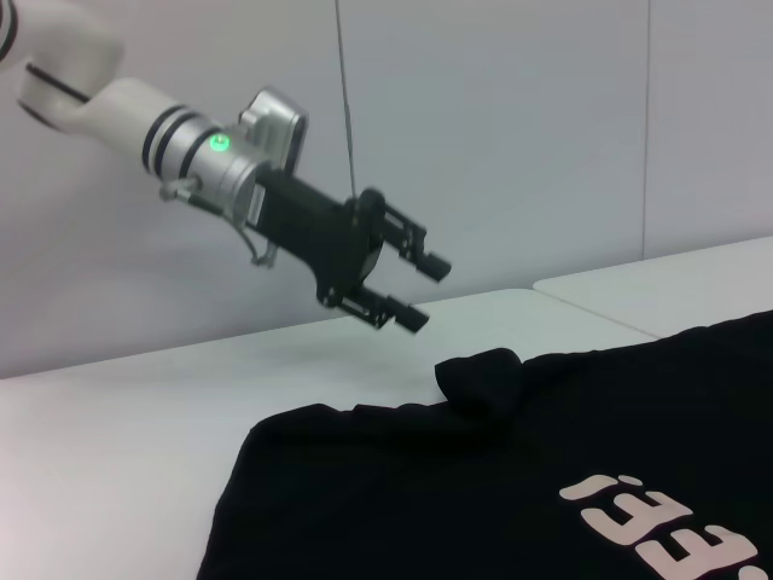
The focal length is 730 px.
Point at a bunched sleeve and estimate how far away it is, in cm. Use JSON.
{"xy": [483, 375], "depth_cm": 56.0}
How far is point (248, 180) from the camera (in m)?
0.523
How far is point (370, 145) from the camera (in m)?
0.793
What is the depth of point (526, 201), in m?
0.876
